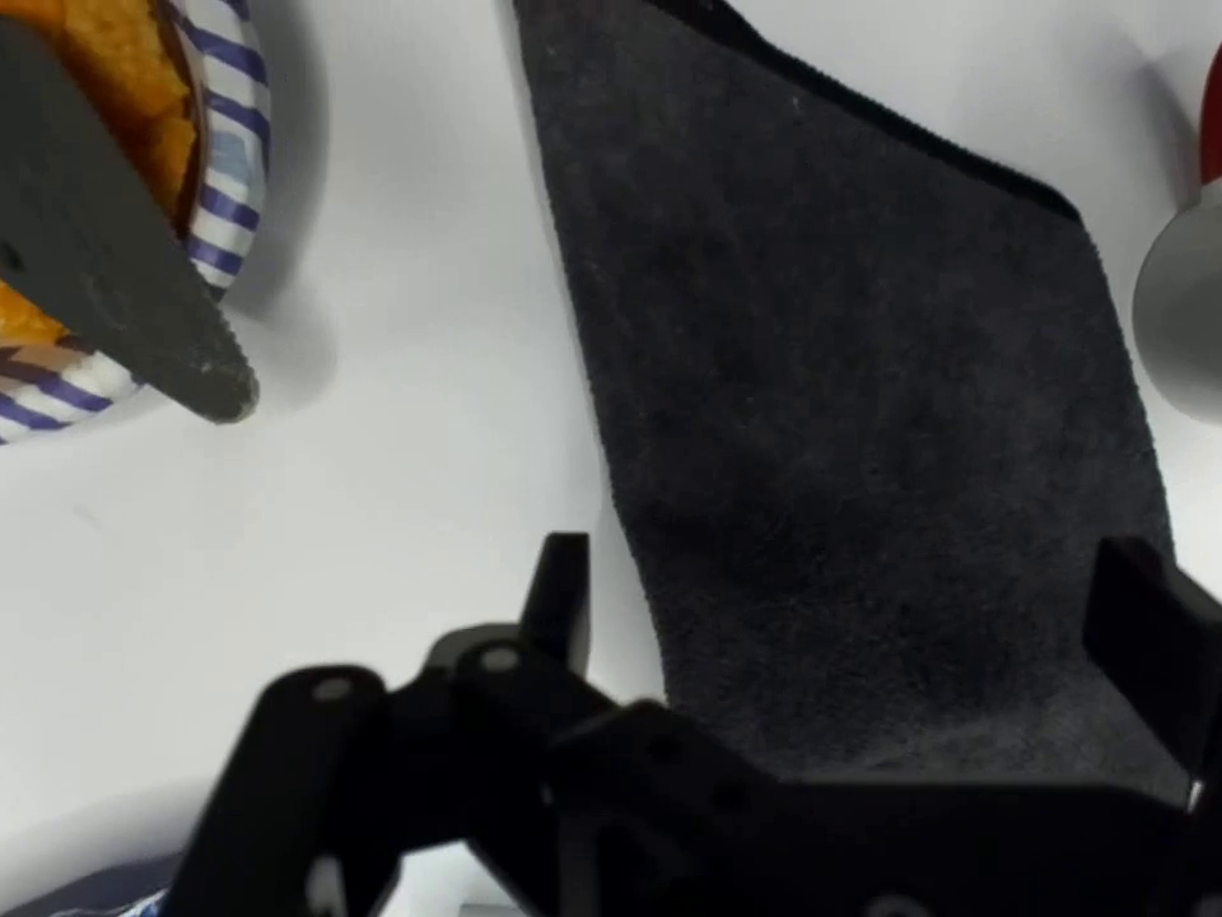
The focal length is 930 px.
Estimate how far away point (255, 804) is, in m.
0.09
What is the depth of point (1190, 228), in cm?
25.9
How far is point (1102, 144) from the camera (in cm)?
26.7
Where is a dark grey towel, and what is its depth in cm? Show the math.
Position in the image: (881, 456)
Edges: (606, 451), (1121, 340)
Span in the image = √((1121 - 606)² + (451 - 340)²) = 527 px
Real span ≈ 14.6 cm
Distance = focal length · real span / span in the image = 930 · 14.6 / 527 = 25.8 cm
